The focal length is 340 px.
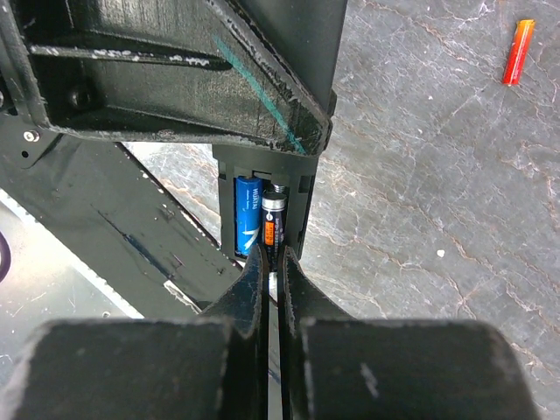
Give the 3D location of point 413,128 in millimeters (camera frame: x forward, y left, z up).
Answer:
(276, -109, 67)

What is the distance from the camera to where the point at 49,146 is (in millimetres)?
298

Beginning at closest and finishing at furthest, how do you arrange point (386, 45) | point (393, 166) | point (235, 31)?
1. point (235, 31)
2. point (386, 45)
3. point (393, 166)

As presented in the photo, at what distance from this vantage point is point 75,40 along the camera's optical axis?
89mm

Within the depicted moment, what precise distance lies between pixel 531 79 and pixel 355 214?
0.553 ft

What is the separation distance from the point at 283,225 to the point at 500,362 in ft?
0.364

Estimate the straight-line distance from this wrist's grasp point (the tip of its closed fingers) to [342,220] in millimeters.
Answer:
168

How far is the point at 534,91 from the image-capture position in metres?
0.261

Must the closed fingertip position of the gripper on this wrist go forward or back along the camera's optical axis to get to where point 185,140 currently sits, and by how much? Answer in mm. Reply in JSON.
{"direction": "back", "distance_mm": 46}

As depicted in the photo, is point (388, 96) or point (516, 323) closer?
point (516, 323)

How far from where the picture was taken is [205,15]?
85 millimetres

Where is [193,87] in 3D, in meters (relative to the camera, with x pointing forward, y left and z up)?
(0.098, 0.024, 0.035)

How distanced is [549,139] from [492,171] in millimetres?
47

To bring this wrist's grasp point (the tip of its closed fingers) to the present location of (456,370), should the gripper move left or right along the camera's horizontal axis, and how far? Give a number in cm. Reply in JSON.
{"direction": "right", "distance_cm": 1.9}

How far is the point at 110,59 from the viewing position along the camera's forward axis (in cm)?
8.9

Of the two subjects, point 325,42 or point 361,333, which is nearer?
point 361,333

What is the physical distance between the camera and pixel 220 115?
0.102m

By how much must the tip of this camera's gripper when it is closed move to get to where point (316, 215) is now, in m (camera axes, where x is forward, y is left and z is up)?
(0.157, -0.036, 0.014)

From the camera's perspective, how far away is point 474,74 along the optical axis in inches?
10.24

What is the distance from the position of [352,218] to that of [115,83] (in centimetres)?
23.7

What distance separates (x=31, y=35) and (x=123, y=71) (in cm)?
2.2

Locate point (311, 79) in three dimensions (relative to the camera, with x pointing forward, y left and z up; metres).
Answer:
(0.097, -0.009, 0.037)

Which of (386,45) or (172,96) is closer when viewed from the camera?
(172,96)

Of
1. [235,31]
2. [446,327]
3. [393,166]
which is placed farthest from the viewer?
[393,166]

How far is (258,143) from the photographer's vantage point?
4.12 inches

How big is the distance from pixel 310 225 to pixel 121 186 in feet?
0.574

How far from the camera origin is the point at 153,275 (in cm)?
33.5
